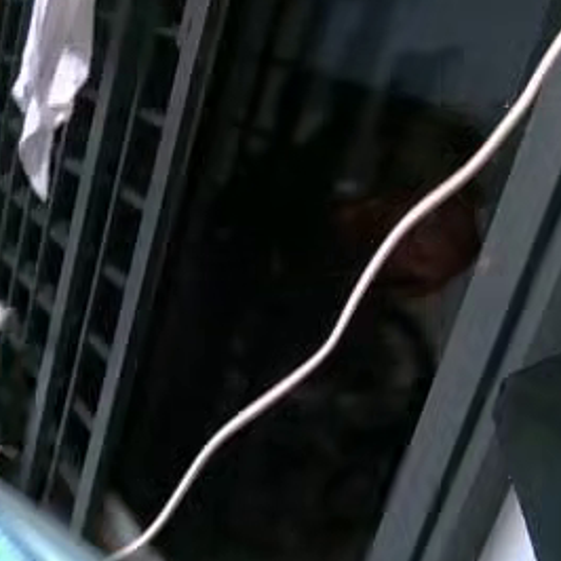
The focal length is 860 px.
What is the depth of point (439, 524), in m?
0.760
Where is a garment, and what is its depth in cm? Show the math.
Location: (55, 57)
Endpoints: (31, 10), (94, 19)
Span in the image = √((94 − 31)² + (19 − 10)²) = 64 px
Real span ≈ 9.0 cm
Distance = focal length × real span ÷ span in the image = 860 × 9.0 ÷ 64 = 120.9 cm
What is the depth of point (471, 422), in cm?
73.7
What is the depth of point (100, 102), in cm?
133.2
